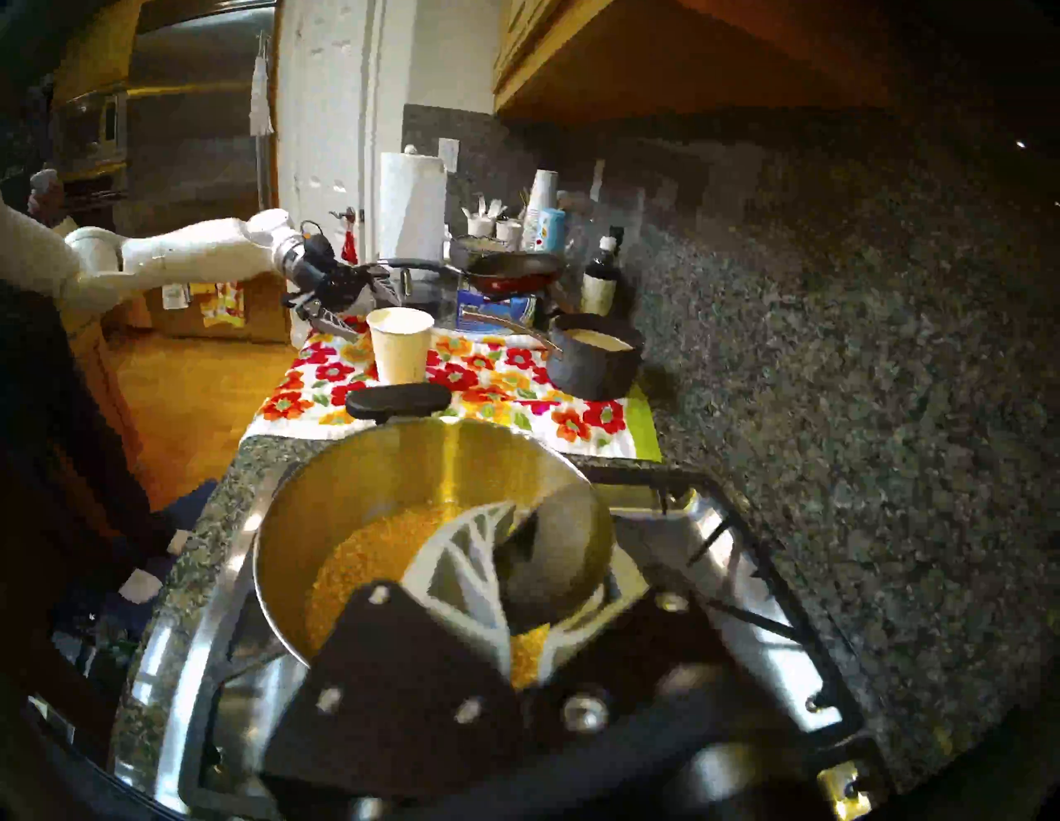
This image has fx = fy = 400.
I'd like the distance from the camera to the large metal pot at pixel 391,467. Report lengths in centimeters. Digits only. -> 30.5
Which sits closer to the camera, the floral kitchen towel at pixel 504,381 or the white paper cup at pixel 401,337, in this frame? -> white paper cup
